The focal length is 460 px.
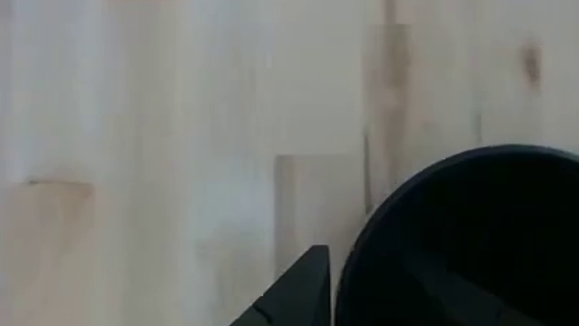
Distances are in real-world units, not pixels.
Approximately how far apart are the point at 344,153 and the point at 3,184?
168 mm

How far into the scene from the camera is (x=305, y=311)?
0.071 meters

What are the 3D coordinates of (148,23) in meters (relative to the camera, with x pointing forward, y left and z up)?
(0.241, 0.069, 0.069)

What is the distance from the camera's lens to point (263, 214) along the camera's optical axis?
0.743 feet

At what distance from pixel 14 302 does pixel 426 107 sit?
0.725 feet

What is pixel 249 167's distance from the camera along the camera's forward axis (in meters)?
0.229

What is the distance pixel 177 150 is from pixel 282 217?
0.061m

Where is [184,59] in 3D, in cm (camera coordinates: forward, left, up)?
(23.7, 5.1, 5.1)

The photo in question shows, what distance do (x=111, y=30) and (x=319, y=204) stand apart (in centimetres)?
13.5

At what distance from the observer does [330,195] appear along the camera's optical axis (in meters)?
0.225

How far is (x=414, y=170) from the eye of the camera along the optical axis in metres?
0.223

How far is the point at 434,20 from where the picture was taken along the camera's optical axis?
0.230 metres

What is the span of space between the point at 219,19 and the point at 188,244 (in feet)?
0.367

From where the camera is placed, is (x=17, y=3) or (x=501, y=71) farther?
(x=17, y=3)

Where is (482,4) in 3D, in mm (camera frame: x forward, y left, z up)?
(228, -97, 79)

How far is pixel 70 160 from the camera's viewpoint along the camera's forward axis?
9.31 inches

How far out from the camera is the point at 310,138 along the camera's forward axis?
22.8 centimetres

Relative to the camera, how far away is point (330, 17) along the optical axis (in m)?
0.234

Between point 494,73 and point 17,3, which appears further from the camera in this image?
point 17,3

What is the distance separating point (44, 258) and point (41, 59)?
98mm
